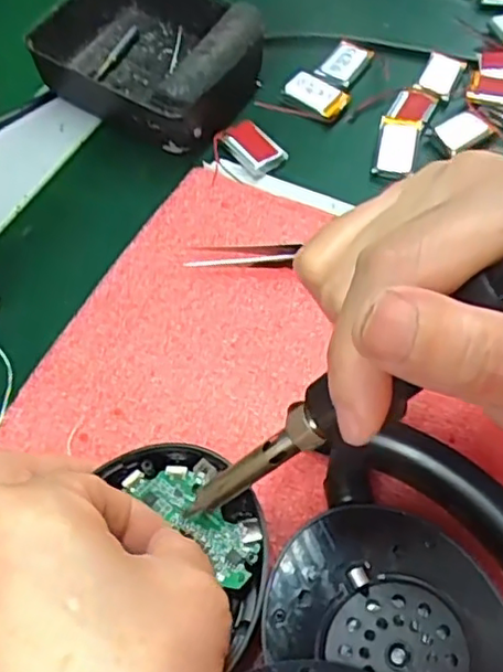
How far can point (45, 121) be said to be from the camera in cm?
35.6

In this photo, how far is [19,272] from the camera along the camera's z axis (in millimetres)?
304

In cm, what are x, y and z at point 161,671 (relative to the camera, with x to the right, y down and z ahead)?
(-1.8, 6.6, 13.0)

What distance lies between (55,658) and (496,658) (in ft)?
0.42

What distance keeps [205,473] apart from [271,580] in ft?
0.15

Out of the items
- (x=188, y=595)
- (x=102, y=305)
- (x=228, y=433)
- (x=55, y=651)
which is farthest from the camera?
(x=102, y=305)

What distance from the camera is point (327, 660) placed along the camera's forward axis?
0.18m

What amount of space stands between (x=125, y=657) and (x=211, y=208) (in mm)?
220

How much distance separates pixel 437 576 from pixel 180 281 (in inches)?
6.28

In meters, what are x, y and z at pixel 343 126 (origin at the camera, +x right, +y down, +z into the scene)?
(0.047, -0.105, 0.350)

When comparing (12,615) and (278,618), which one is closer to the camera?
(12,615)

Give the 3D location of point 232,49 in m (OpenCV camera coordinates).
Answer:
(-0.008, -0.133, 0.330)

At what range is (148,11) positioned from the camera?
385 mm

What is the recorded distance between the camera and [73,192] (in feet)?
1.10

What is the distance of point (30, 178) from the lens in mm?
334

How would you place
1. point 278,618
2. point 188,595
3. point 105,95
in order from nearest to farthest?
point 188,595 → point 278,618 → point 105,95

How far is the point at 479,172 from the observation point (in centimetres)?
16.7

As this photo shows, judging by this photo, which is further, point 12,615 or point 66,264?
point 66,264

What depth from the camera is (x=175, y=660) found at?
13.3 cm

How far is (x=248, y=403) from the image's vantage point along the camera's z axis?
0.26m

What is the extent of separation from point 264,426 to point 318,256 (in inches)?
3.65

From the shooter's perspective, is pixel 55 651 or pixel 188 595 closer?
pixel 55 651

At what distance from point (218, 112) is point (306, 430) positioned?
213mm
